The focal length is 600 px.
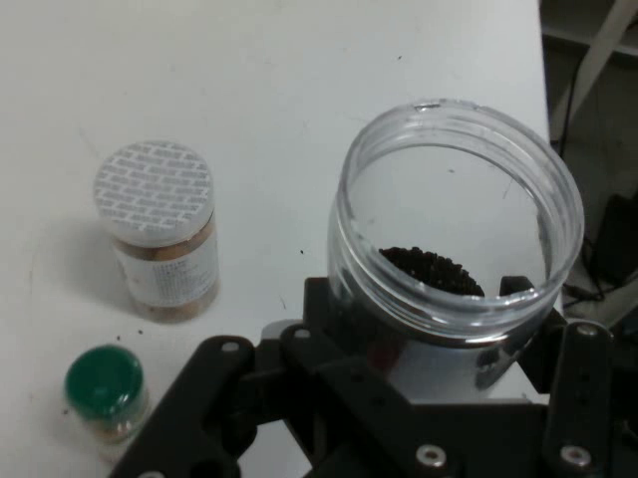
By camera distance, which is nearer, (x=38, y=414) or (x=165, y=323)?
(x=38, y=414)

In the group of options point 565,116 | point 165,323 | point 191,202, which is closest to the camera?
point 191,202

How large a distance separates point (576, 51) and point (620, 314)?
0.704m

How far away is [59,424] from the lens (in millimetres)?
376

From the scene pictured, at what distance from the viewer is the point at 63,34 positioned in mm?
551

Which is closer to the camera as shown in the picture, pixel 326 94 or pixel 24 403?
pixel 24 403

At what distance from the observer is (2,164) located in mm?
471

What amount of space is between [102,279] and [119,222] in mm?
127

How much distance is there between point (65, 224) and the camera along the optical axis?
0.449 meters

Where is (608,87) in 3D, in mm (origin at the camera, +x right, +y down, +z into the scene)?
(665, -349, 1402)

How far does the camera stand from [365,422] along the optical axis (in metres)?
0.102

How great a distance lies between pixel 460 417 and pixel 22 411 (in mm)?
346

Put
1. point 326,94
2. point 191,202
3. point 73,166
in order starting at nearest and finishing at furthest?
point 191,202
point 73,166
point 326,94

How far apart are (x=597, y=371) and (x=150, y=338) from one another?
0.337 metres

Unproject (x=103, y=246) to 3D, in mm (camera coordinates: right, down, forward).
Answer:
(-158, 6, 443)

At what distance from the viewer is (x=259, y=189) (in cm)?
48.4

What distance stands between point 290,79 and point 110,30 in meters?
0.172

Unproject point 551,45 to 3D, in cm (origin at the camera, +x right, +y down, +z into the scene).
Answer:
(55.4, -46.3, 145.5)

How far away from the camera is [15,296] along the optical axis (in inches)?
16.40

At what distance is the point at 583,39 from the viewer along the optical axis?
121.7cm

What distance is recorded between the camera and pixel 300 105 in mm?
537

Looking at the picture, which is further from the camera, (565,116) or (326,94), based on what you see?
(565,116)

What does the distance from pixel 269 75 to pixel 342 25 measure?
103 millimetres
